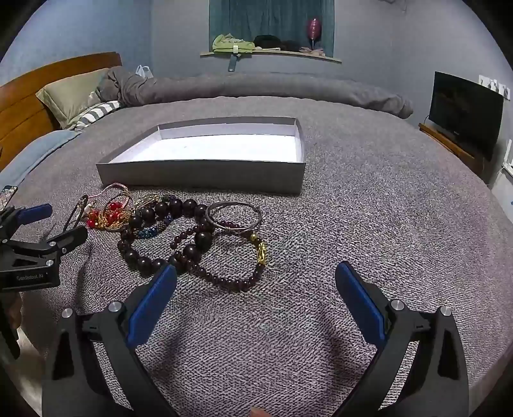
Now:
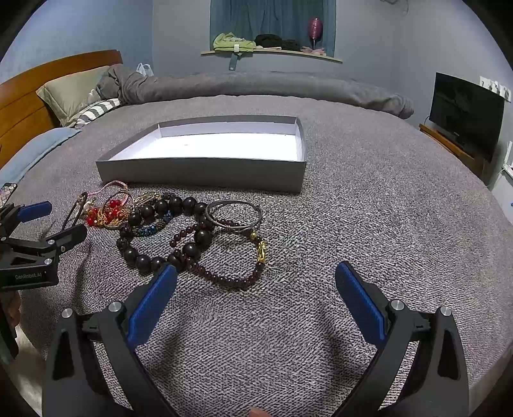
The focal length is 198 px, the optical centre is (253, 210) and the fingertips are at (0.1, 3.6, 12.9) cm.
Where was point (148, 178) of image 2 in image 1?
[148, 181]
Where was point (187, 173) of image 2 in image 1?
[187, 175]
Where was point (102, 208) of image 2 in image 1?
[103, 210]
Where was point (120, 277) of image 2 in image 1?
[121, 279]
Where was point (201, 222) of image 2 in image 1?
[202, 223]
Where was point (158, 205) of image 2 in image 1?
[159, 207]
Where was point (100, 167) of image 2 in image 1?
[101, 170]
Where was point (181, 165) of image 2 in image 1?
[181, 167]
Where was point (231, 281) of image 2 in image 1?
[231, 282]
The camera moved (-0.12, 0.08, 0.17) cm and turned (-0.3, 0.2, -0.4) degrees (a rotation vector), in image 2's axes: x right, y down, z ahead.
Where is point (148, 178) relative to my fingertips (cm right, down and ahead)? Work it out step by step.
Match in image 1: (148, 181)
Lens distortion: too large to triangulate
Depth by eye ~ 21.6 cm
Right of the camera ~ -13.0 cm
Down from the camera ~ -3.9 cm
From the fingertips = (right, down, depth) - fingertips = (-13.0, -3.9, 21.6) - (0.1, 3.6, 12.9) = (-13.1, -7.5, 8.7) cm
Between the fingers? no
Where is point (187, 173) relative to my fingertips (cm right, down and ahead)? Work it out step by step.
Match in image 1: (187, 175)
Lens distortion: small
Without the rotation = (187, 175) rotated by (0.3, -0.2, 0.4) degrees = (186, 173)
Shift in x = 186 - 187 = -1 px, too small to triangulate
Depth by eye ~ 20.2 cm
Right of the camera ~ -7.2 cm
Down from the camera ~ -4.0 cm
From the fingertips = (right, down, depth) - fingertips = (-7.2, -4.0, 20.2) - (0.1, 3.6, 12.9) = (-7.3, -7.6, 7.3) cm
Between the fingers? no
